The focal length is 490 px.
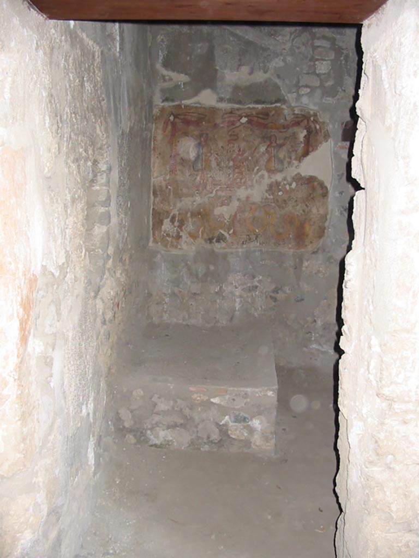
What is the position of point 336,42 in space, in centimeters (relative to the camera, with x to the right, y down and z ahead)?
(98, -183, 378)

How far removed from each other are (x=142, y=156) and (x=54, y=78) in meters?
1.89

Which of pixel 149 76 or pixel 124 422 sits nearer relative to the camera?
pixel 124 422

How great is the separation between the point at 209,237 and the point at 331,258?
1.03 meters

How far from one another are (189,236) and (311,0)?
283 centimetres

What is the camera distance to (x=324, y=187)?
156 inches

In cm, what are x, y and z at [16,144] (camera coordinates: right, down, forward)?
(-56, -39, 141)

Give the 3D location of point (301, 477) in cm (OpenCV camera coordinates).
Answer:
(53, 115, 284)

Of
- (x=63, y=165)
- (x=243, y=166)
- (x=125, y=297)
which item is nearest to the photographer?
(x=63, y=165)

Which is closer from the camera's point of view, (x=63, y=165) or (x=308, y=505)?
(x=63, y=165)

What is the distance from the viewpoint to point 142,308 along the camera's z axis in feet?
12.3

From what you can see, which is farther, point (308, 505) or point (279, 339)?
point (279, 339)

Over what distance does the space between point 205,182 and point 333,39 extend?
146cm

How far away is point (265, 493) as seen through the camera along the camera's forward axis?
8.82 ft

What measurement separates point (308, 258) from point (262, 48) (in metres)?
1.69

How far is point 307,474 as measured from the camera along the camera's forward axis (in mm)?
2881

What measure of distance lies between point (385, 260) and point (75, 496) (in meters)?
1.59

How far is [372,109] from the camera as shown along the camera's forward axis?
4.99ft

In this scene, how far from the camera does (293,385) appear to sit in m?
3.96

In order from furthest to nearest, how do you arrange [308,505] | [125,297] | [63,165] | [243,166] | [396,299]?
[243,166] > [125,297] > [308,505] > [63,165] > [396,299]

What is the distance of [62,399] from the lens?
1867mm

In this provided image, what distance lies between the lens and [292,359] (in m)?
4.22

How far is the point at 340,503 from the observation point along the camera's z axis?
1875 millimetres
